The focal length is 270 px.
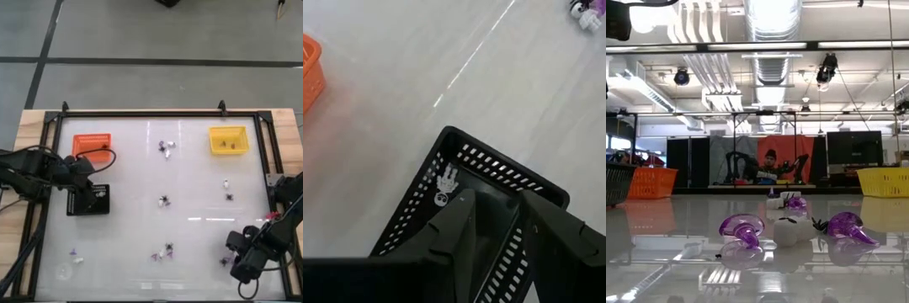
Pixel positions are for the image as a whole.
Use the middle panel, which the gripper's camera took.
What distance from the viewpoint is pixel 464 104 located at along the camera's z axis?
0.867 feet

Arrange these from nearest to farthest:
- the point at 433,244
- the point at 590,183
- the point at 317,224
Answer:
1. the point at 433,244
2. the point at 317,224
3. the point at 590,183

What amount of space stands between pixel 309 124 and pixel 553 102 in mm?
233

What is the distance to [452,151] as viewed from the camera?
0.769ft

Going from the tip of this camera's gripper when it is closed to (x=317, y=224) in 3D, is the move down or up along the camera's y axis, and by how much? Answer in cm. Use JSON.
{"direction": "down", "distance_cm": 4.2}

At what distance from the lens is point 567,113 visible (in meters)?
0.272

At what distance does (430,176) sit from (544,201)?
0.463ft

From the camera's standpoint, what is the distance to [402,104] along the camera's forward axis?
0.259 m

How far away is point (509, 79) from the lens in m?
0.271

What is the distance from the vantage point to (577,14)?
0.279m

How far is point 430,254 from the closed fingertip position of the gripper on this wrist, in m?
0.054

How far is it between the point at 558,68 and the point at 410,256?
0.271m

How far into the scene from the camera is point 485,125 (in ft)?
0.864

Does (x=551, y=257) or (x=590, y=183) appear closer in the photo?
(x=551, y=257)

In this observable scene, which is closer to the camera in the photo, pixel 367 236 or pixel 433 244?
pixel 433 244

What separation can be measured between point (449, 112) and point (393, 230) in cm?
12.0

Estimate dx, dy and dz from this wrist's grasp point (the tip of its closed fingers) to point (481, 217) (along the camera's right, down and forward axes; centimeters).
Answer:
(0.8, 4.0, 14.0)

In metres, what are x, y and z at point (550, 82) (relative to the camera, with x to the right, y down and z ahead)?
(0.100, -0.071, 0.275)

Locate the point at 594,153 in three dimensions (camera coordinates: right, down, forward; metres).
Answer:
(0.144, 0.002, 0.269)

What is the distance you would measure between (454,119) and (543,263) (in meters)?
0.196

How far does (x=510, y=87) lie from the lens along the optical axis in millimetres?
270

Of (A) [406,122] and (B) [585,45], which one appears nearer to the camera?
(A) [406,122]

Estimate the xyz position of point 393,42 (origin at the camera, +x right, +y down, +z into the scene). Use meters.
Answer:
(-0.058, -0.104, 0.266)

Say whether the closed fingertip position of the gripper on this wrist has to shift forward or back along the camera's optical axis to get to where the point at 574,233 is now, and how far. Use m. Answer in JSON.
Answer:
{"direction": "back", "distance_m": 0.041}

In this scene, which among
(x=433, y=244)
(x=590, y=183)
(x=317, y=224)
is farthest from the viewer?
(x=590, y=183)

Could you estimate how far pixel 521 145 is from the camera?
0.866ft
